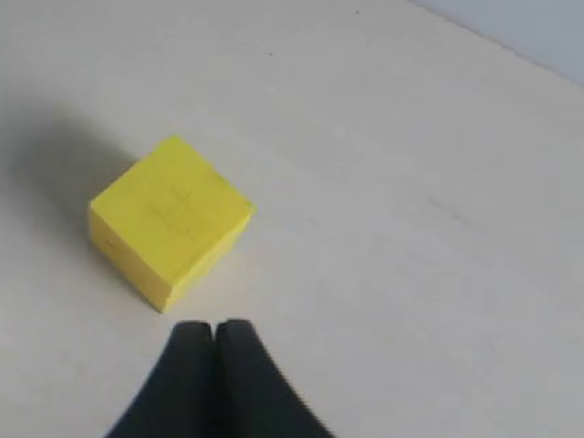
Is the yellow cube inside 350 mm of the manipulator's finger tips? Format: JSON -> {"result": true}
